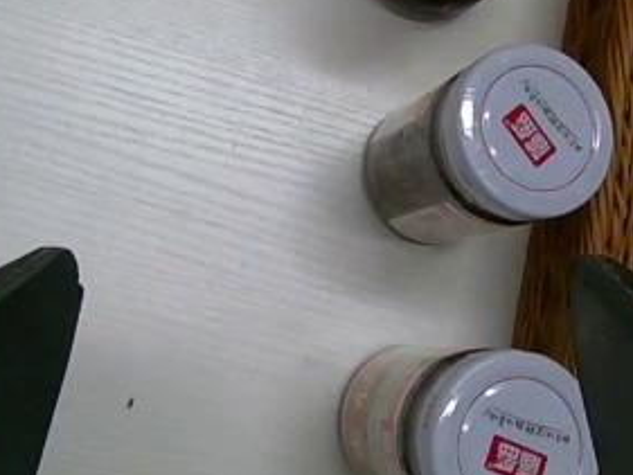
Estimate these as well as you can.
The estimated depth of the spot at pixel (257,28) from the camera is 37.1 cm.
Seen from the camera, the spot at pixel (127,269) lies at a depth of 34.7 cm.
The spot at pixel (57,327) and the spot at pixel (41,424) are 1.5 cm apart.
Of the pair the spot at pixel (41,424) and the spot at pixel (404,109), the one farther out is the spot at pixel (404,109).
The camera is separated from the spot at pixel (363,192) by 37.7 cm.
Relative to the camera, the spot at pixel (129,115) sits at a depth of 35.3 cm.
